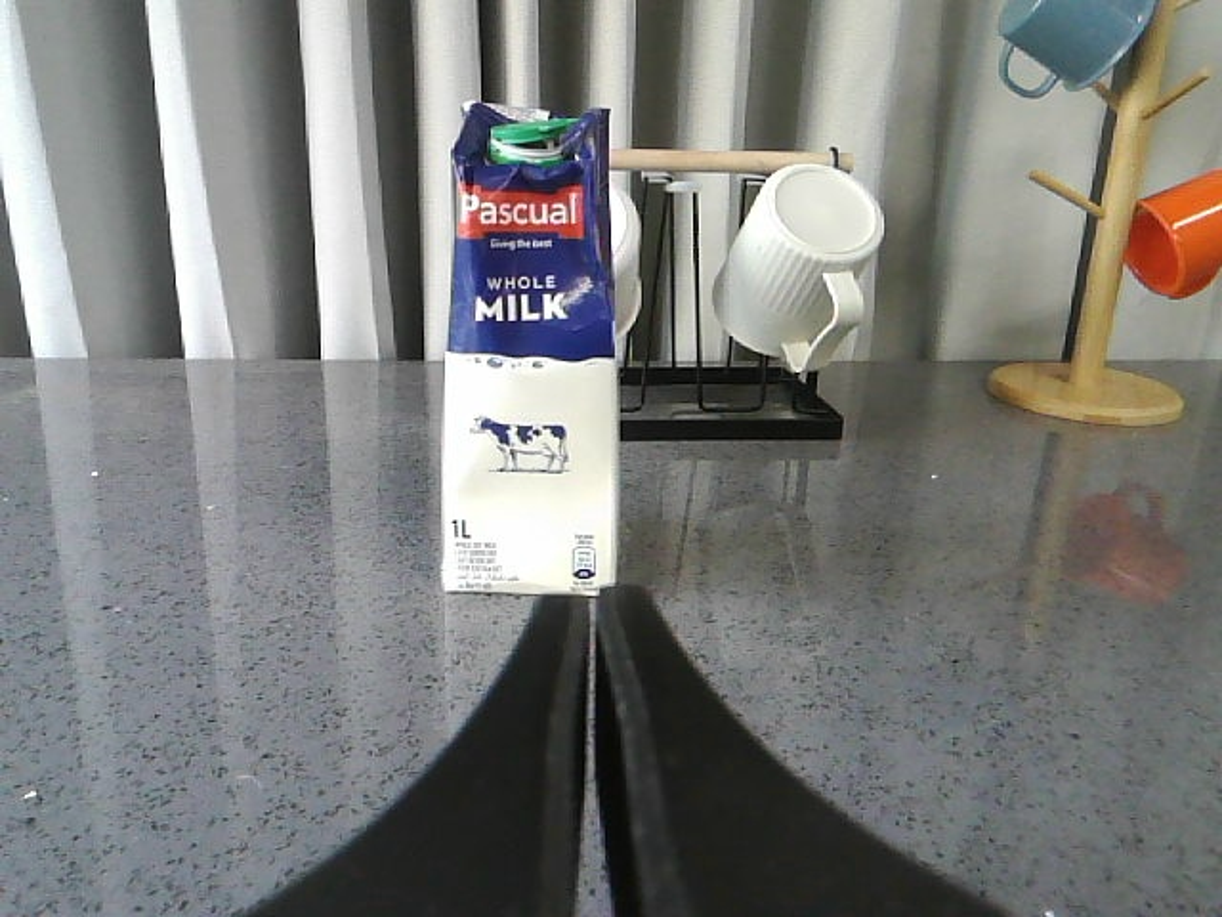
physical length of the cup at <787, 291>:
0.12m.
width of the cup at <787, 291> in scene:
0.08m.
the cup at <787, 291> camera range:
0.55m.
